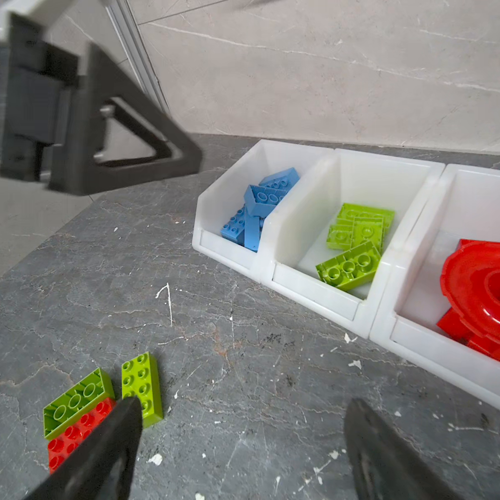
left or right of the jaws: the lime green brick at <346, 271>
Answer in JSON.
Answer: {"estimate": "right"}
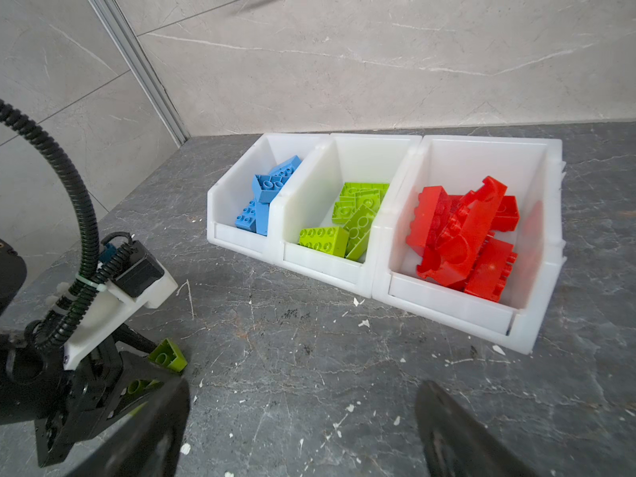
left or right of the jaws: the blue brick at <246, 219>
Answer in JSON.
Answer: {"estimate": "left"}
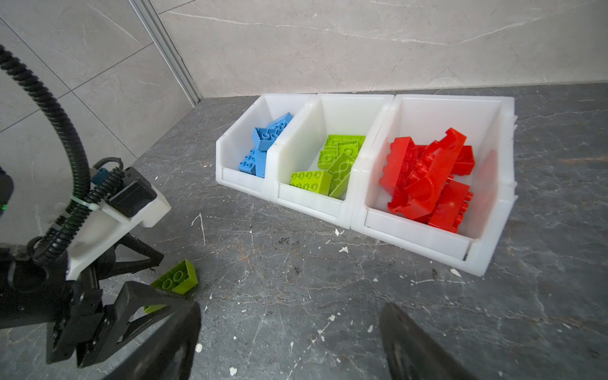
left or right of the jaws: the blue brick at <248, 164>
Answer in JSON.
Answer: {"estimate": "left"}
